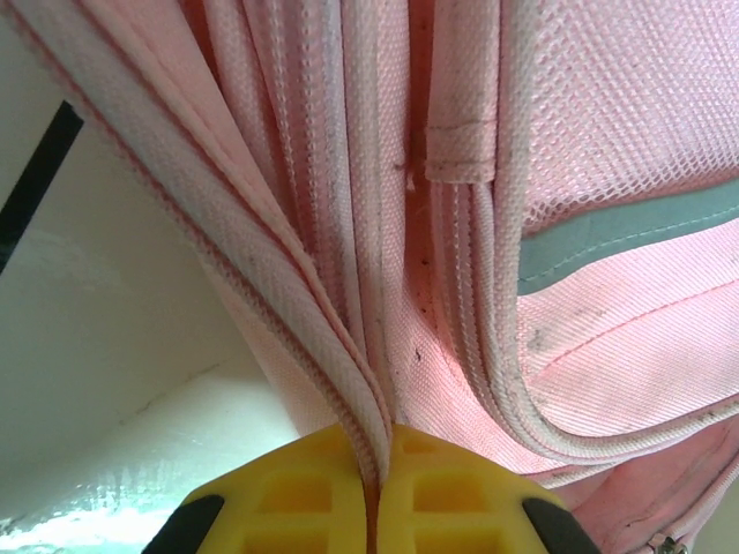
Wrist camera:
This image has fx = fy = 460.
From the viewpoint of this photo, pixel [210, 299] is 9.6 centimeters away.
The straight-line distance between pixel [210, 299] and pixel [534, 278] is 7.0 centimeters.
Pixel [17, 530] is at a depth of 7.9 centimeters.
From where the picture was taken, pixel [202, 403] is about 9.9 centimeters away.
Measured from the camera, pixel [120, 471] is 9.0 centimeters away.
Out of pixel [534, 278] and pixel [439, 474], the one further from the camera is pixel [534, 278].
